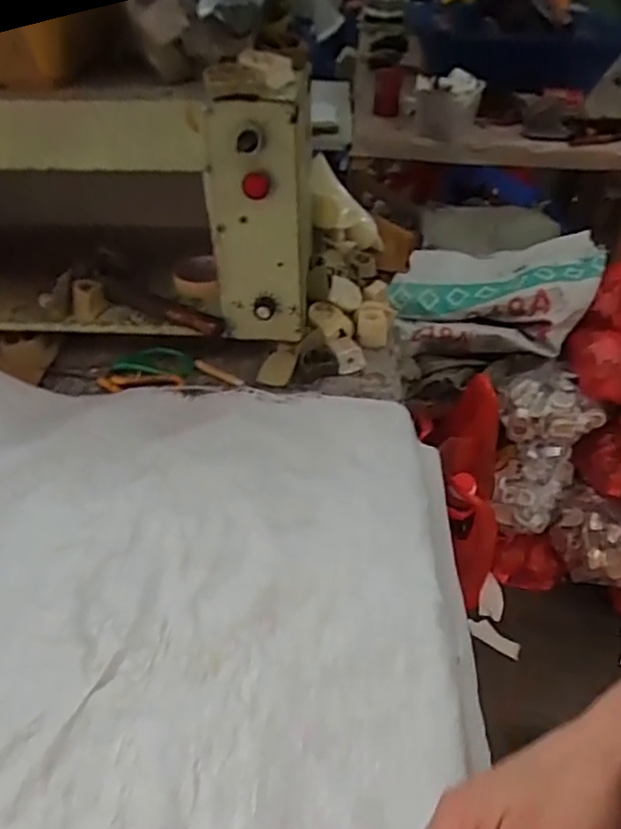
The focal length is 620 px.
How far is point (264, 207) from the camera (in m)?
0.686
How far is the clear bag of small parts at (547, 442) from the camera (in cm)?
130.2
